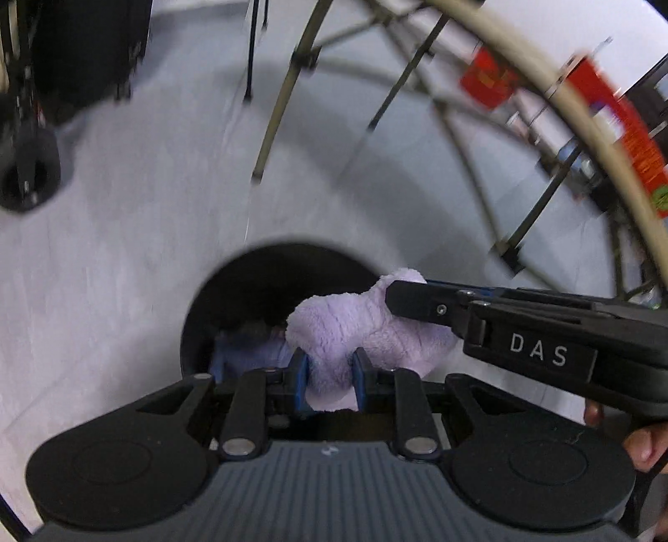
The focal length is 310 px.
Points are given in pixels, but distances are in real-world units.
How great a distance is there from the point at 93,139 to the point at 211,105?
12.42 inches

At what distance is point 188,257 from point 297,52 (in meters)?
0.389

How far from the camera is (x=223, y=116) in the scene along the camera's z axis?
0.667 m

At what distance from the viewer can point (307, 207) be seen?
2.127 feet

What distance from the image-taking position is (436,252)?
0.735 m

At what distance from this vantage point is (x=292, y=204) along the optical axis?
2.094 ft

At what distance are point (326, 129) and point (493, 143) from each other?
816 mm

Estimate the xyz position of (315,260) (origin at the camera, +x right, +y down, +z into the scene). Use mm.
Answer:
(-15, -18, 301)

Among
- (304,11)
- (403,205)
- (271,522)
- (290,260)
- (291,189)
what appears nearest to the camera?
(271,522)

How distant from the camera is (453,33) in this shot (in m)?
1.269

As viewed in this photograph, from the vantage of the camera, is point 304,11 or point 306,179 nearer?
point 306,179

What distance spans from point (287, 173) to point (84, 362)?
22.18 inches

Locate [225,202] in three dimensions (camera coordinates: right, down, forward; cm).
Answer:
(-21.1, -15.2, 58.5)

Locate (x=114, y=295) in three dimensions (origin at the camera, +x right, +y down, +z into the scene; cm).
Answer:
(-37.5, 2.8, 44.5)

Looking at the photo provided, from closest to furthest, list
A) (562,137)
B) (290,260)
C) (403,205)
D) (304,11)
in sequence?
1. (290,260)
2. (403,205)
3. (304,11)
4. (562,137)

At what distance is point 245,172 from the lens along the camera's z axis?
62.8 centimetres

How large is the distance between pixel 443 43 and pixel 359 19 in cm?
52.4

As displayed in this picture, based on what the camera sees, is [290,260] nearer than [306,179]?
Yes

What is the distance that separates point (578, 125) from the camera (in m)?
0.181

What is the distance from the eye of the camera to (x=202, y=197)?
0.571 m

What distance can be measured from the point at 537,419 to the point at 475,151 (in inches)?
46.94

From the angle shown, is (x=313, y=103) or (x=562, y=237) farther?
(x=562, y=237)

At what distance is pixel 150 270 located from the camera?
0.486m
